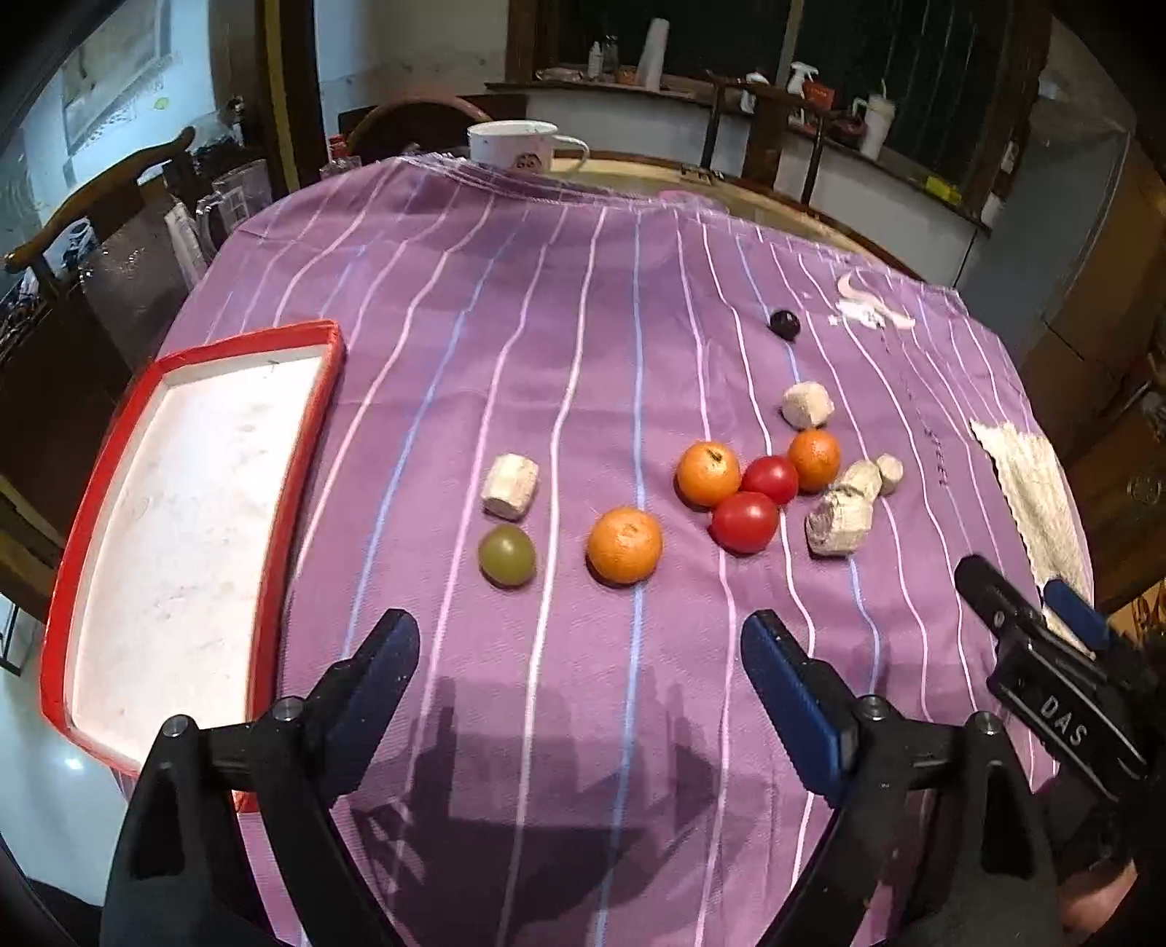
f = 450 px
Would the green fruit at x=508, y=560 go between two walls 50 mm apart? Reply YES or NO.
YES
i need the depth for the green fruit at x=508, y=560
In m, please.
0.191 m from the camera.
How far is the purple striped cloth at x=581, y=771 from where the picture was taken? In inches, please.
It's roughly 6.2 in from the lens.
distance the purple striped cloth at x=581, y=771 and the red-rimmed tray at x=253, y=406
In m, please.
Approximately 0.305 m.
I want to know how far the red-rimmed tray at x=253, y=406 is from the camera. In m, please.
Roughly 0.251 m from the viewpoint.
